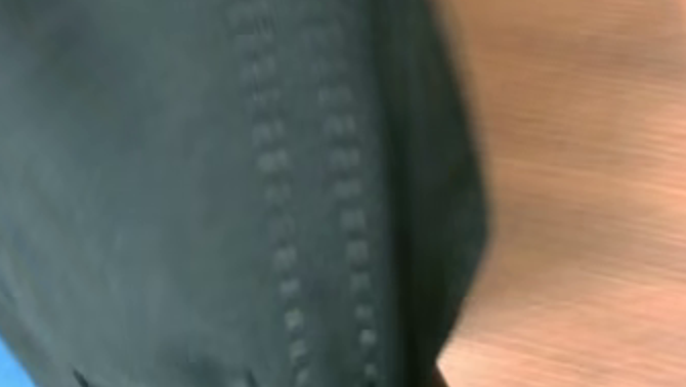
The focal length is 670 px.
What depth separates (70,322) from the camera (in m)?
0.28

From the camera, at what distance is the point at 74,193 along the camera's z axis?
26.9cm

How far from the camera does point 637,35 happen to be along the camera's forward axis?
0.21 meters

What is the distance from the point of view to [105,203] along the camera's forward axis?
0.873ft

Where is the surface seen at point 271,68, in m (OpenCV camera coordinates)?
(-0.026, -0.046, 0.246)

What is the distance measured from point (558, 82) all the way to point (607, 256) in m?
0.06

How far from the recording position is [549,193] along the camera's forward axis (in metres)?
0.23

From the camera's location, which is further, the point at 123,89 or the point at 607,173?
the point at 123,89

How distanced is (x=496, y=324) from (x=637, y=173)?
7.5 centimetres

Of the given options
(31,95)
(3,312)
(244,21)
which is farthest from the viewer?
(3,312)

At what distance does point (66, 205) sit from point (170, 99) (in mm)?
61

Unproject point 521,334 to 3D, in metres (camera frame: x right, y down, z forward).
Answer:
(0.066, 0.052, 0.245)

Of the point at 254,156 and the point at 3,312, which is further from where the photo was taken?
the point at 3,312

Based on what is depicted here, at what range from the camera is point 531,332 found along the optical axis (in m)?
0.24

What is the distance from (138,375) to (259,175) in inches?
3.74

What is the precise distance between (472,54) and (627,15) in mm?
53

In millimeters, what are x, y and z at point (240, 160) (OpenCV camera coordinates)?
(-38, -13, 255)

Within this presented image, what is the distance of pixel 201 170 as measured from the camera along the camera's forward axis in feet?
0.84

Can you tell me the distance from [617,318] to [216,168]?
157mm

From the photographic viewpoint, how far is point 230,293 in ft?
0.85

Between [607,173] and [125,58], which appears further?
[125,58]

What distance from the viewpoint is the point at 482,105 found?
0.23 m

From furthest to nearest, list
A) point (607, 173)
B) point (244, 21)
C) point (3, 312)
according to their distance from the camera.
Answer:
point (3, 312) → point (244, 21) → point (607, 173)
